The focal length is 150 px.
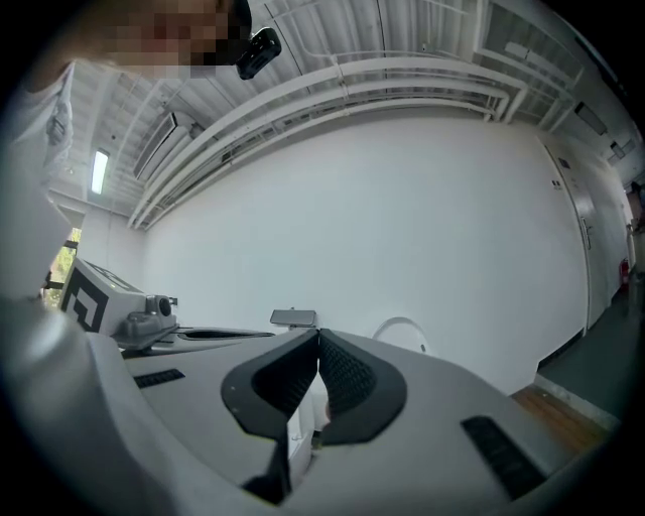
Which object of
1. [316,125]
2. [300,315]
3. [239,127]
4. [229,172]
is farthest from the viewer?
[229,172]

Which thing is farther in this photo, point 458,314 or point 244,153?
point 244,153

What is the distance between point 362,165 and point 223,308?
161.2cm

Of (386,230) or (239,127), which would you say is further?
(239,127)

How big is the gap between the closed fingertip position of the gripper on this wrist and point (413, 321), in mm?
790

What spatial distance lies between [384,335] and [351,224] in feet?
2.187

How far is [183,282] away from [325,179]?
1.937 metres

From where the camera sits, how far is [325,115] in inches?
38.70

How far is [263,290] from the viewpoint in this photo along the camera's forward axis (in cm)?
104.7

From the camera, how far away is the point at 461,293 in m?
0.664

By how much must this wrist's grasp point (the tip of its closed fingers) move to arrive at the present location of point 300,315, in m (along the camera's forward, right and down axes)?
(0.756, -0.127, 0.317)

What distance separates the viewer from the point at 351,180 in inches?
39.04

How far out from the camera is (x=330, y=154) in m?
1.087

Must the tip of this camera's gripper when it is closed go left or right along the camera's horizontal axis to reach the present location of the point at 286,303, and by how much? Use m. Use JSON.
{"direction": "left", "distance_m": 0.238}

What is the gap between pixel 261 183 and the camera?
1256mm

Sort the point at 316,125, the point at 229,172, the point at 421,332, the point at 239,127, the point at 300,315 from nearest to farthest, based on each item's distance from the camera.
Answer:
1. the point at 421,332
2. the point at 300,315
3. the point at 239,127
4. the point at 316,125
5. the point at 229,172

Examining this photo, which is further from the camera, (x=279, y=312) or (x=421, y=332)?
(x=279, y=312)

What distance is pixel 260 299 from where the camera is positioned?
1042mm

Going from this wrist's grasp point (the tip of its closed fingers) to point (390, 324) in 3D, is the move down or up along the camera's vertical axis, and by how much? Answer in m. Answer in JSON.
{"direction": "down", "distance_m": 0.313}

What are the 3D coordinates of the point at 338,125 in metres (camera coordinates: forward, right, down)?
(1.129, 0.132, -1.158)

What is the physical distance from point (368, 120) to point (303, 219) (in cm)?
106.6

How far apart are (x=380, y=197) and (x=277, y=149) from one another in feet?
3.650

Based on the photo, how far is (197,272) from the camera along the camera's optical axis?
135.2 cm

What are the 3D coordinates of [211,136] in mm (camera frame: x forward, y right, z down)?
(992, -1027, -1075)

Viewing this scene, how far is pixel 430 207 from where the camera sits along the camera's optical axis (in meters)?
0.801

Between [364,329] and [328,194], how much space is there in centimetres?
90.1

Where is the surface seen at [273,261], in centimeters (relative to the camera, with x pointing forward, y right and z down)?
(106.3, -35.8, 5.5)
